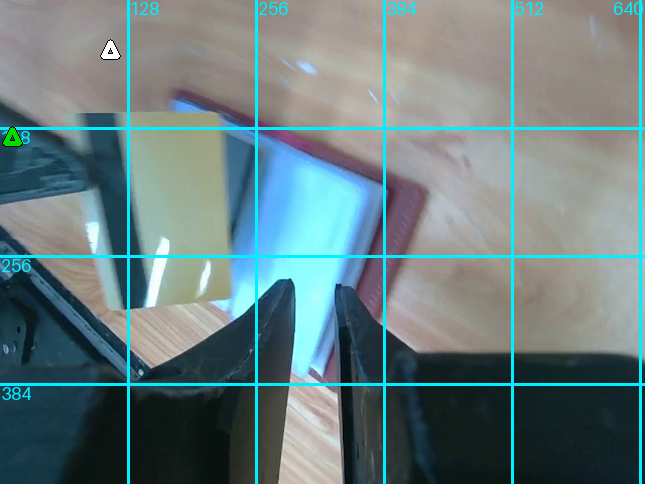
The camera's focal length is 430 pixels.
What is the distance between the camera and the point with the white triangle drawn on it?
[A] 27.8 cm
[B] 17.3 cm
A

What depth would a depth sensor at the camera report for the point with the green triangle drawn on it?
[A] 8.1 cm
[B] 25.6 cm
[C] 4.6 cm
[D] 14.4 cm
D

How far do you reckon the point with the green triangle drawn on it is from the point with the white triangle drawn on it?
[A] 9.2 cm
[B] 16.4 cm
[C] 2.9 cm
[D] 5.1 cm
B

